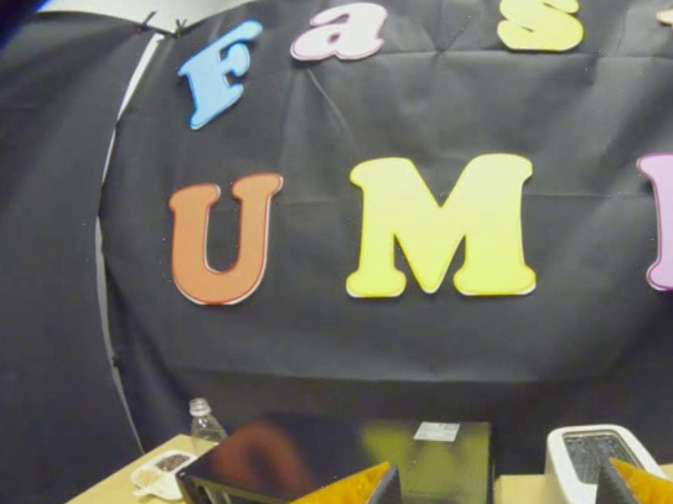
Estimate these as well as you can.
[request] What is the range offset of the spot at pixel (589, 385) behind the spot at pixel (560, 450), in mm?
[reply] About 207 mm.
[request] Let me know the depth of the spot at pixel (672, 286). Answer in mm.
[reply] About 521 mm.
[request] Which is closer to where the photo was taken from, the spot at pixel (300, 316) or the spot at pixel (629, 248)?
[reply] The spot at pixel (629, 248).
[request] Give me the range from the camera to the spot at pixel (226, 404). Answer in mm.
[reply] About 862 mm.
[request] I'd like the distance from the camera to the spot at pixel (438, 30). Answer in mm.
[reply] About 773 mm.
[request] Measure the spot at pixel (629, 248) to the spot at pixel (589, 385), straight line. Answer in mm.
[reply] About 301 mm.
